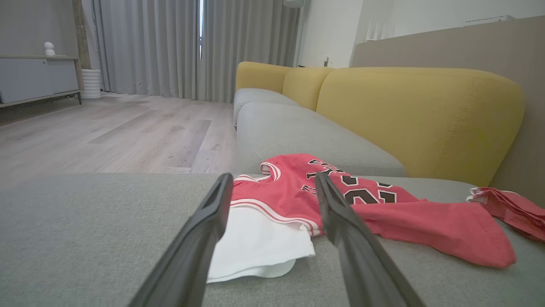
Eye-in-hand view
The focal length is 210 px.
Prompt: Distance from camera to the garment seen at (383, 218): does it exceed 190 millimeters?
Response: Yep.

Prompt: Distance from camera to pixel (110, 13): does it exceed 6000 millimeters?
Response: Nope.

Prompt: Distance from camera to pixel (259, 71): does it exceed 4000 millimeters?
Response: Nope.

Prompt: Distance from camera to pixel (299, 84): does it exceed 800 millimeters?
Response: Yep.

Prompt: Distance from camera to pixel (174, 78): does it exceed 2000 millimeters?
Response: Yep.

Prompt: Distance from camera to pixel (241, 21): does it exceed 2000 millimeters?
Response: Yep.

